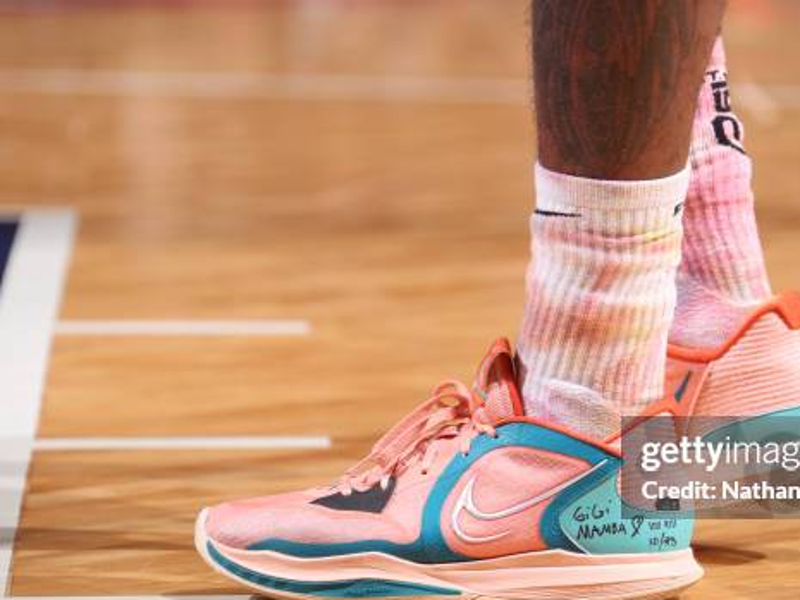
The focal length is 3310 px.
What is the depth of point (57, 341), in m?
2.857
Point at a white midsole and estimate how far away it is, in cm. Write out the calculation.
Location: (475, 569)
Opposite edges: (203, 556), (699, 576)
Span in the image = sqrt((699 - 203)^2 + (576 - 556)^2) = 496 px
True span ≈ 30.3 cm
Depth = focal length * true span / span in the image = 3310 * 30.3 / 496 = 202.2 cm
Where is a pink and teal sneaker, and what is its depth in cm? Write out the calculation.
Location: (458, 518)
Opposite edges: (196, 532), (689, 518)
Span in the image = sqrt((689 - 196)^2 + (532 - 518)^2) = 493 px
True span ≈ 30.1 cm
Depth = focal length * true span / span in the image = 3310 * 30.1 / 493 = 202.1 cm
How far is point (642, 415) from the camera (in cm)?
203.4
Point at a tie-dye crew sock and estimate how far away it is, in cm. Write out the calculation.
Location: (718, 226)
Opposite edges: (711, 346), (721, 43)
Span in the image = sqrt((721 - 711)^2 + (346 - 43)^2) = 303 px
True span ≈ 20.5 cm
Depth = focal length * true span / span in the image = 3310 * 20.5 / 303 = 223.9 cm
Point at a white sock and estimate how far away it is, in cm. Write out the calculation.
Location: (597, 296)
Opposite edges: (580, 430), (615, 183)
Span in the image = sqrt((615 - 580)^2 + (430 - 183)^2) = 249 px
True span ≈ 15.3 cm
Depth = focal length * true span / span in the image = 3310 * 15.3 / 249 = 203.4 cm
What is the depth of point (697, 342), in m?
2.211
